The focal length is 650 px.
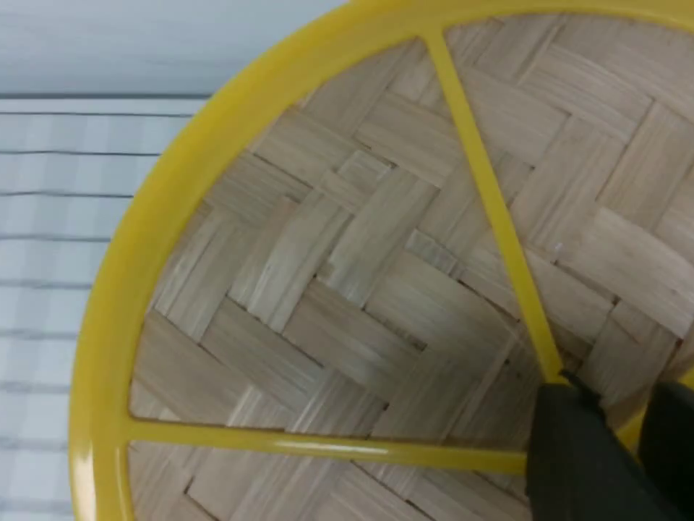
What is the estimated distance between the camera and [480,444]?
12.3cm

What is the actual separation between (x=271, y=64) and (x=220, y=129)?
0.058 ft

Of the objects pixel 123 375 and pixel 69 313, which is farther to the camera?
pixel 69 313

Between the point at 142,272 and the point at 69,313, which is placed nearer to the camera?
the point at 142,272

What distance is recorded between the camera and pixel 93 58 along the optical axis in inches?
20.30

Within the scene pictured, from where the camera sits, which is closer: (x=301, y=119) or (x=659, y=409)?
(x=659, y=409)

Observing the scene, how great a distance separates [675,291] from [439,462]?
0.055 metres

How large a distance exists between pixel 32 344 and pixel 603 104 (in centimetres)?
43.4

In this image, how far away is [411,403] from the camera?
0.126 metres

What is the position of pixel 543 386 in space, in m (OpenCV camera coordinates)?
(0.034, 0.022, 0.112)

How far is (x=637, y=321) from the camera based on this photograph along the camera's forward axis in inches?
4.87

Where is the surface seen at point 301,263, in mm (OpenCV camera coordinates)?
(-10, 1, 135)

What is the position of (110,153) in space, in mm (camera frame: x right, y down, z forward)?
(-190, -86, 531)

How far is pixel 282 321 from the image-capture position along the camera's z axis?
0.438 feet

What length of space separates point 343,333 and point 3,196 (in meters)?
0.471

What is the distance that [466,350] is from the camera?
0.127m

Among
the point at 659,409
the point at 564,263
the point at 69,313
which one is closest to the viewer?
the point at 659,409

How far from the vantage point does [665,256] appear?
0.126 meters

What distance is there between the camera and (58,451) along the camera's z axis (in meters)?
0.427

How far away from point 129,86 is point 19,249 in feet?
0.521

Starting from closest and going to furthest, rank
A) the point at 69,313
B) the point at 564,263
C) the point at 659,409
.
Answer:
the point at 659,409 → the point at 564,263 → the point at 69,313

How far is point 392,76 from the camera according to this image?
0.463ft

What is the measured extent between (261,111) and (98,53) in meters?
0.426
